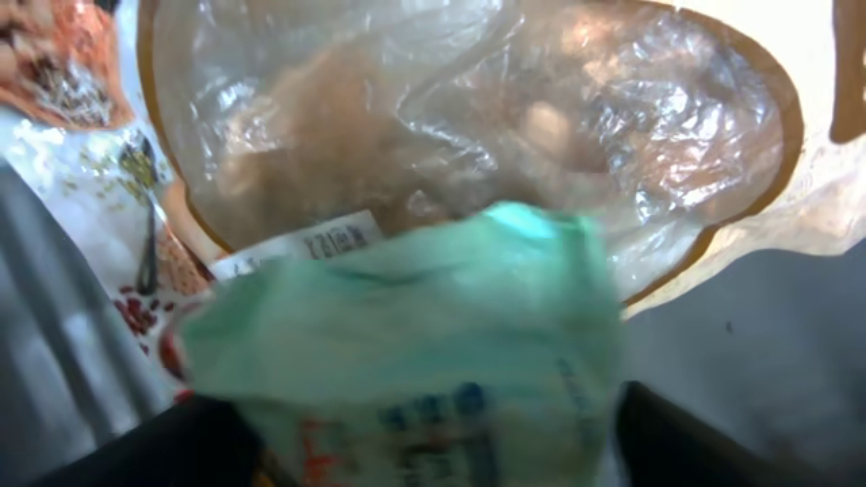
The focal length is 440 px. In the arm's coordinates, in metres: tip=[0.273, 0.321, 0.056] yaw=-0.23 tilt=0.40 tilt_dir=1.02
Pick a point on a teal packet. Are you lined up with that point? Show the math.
Teal packet: at (410, 357)
Going straight down, the gripper lands at: (430, 400)
Gap right in the image ≈ -0.006 m
Gap up in the image ≈ 0.017 m
Image right, in the arm's axes = (cos(yaw), sin(yaw)) = (cos(-0.23), sin(-0.23)) = (0.974, -0.228)
Image up, in the arm's axes = (-sin(yaw), cos(yaw)) = (0.228, 0.974)
Move = gap right × image right + gap up × image up = -0.006 × (0.974, -0.228) + 0.017 × (0.228, 0.974) = (-0.002, 0.018) m
Target = tip + move = (0.273, 0.321) + (-0.002, 0.018) = (0.271, 0.339) m
Length of the move = √((-0.002)² + 0.018²) = 0.018 m
Lined up (within 0.02 m)? 0.018 < 0.02, so yes
